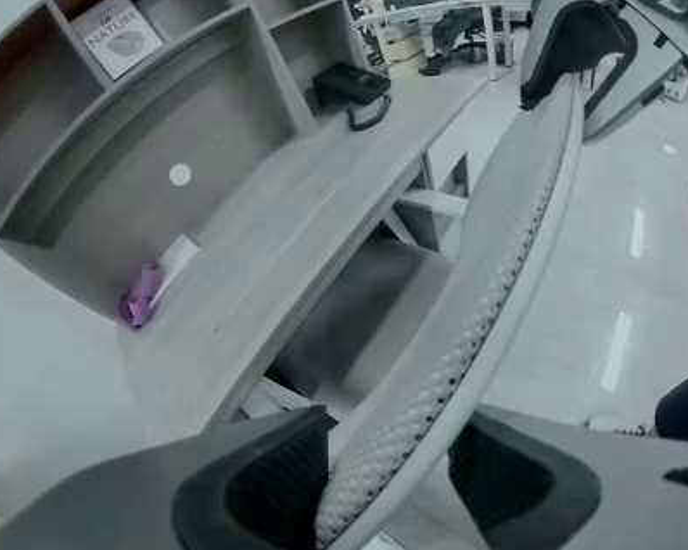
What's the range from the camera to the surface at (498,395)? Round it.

73 centimeters

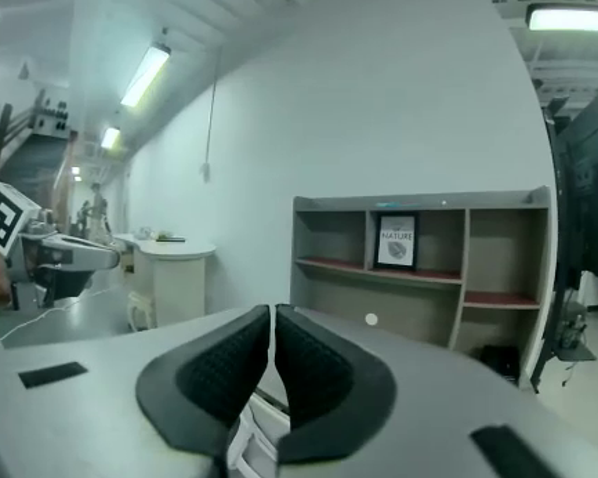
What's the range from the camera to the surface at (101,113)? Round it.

208 centimeters

